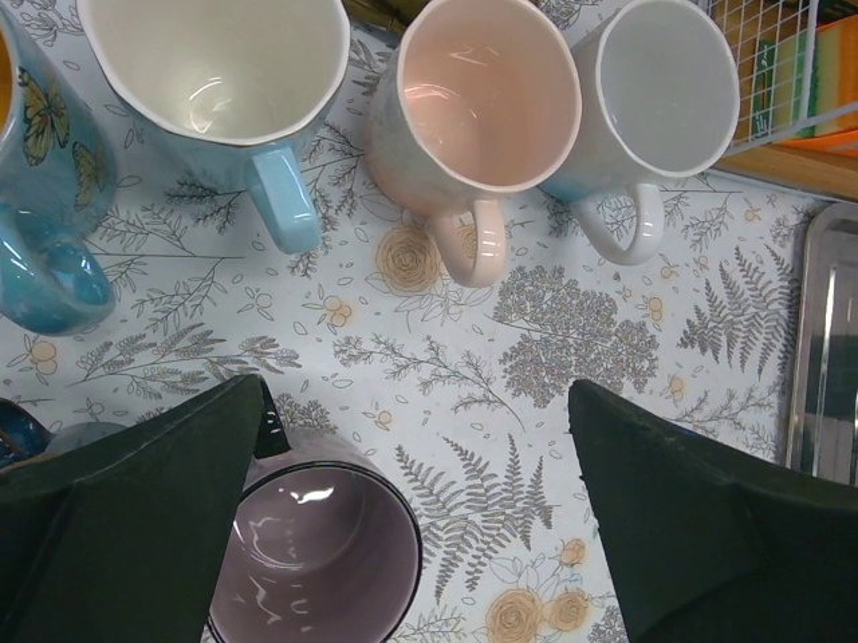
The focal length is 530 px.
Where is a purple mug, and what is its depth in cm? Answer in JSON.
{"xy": [315, 555], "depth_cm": 28.7}
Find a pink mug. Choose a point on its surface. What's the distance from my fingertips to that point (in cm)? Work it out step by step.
Where the fingertips would meet: at (413, 390), depth: about 14.9 cm
Pink mug: at (485, 101), depth: about 29.1 cm
Forward = object depth - fingertip depth = 29.1 - 14.9 = 14.2 cm
Right of the fingertips: about 3.9 cm
Down from the fingertips: about -14.3 cm
Distance = sqrt(forward^2 + right^2 + down^2) = sqrt(14.2^2 + 3.9^2 + (-14.3)^2) = 20.5 cm
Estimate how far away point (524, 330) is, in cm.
33.0
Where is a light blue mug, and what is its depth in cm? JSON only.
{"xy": [221, 68], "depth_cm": 27.3}
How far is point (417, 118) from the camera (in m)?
0.301
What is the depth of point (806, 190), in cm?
39.2
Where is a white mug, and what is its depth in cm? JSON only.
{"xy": [664, 87], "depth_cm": 29.2}
